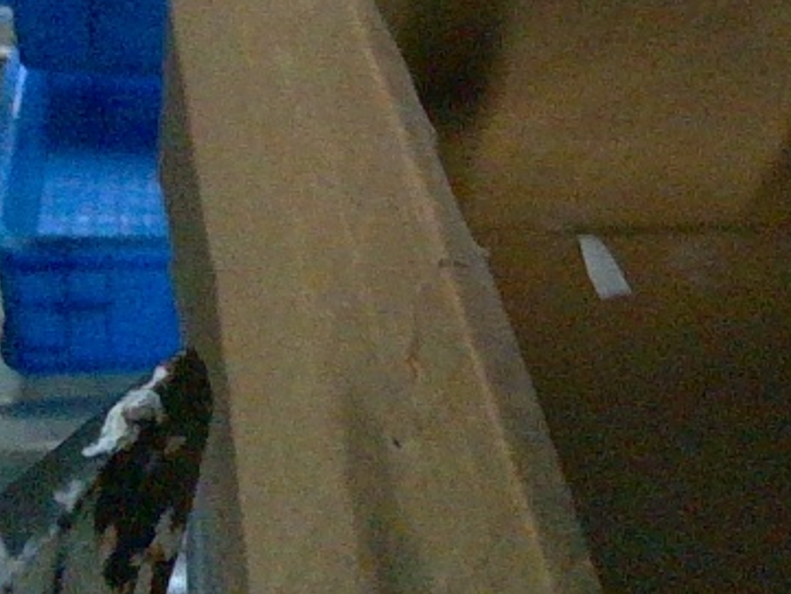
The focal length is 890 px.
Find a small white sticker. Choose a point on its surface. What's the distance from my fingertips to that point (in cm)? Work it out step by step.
Where the fingertips would meet: pixel (590, 377), depth ≈ 10.0 cm
Small white sticker: pixel (608, 277), depth ≈ 39.4 cm
Forward = object depth - fingertip depth = 39.4 - 10.0 = 29.4 cm
Right of the fingertips ≈ 3.3 cm
Down from the fingertips ≈ 2.2 cm
Distance = √(forward² + right² + down²) = √(29.4² + 3.3² + 2.2²) = 29.7 cm
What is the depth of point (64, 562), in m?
0.07
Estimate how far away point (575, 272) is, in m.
0.39
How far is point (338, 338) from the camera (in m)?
0.14
